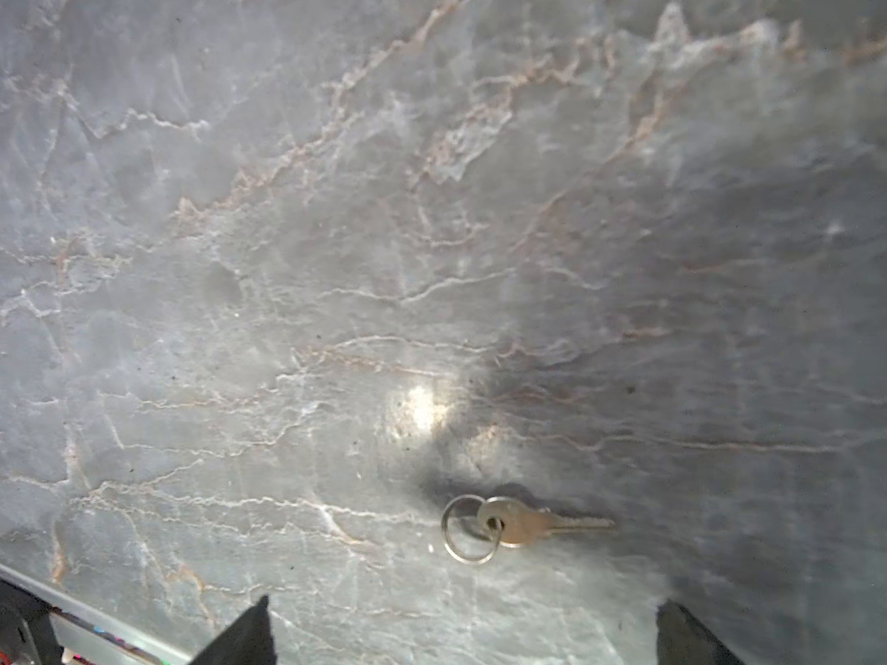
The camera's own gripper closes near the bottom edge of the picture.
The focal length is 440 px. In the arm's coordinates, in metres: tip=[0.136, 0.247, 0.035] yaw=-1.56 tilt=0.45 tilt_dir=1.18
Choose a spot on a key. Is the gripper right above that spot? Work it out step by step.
Key: at (515, 524)
Going straight down, the gripper lands at: (498, 554)
Error right in the picture ~ 0.005 m
Error up in the picture ~ 0.010 m
Picture right, in the arm's axes = (cos(yaw), sin(yaw)) = (cos(-1.56), sin(-1.56)) = (0.011, -1.000)
Picture up, in the arm's axes = (-sin(yaw), cos(yaw)) = (1.000, 0.011)
Move = error right * picture right + error up * picture up = 0.005 * (0.011, -1.000) + 0.010 * (1.000, 0.011) = (0.010, -0.005) m
Target = tip + move = (0.136, 0.247) + (0.010, -0.005) = (0.146, 0.242) m
Length of the move = sqrt(0.010**2 + (-0.005)**2) = 0.011 m
Lined up (within 0.02 m)? 0.011 < 0.02, so yes
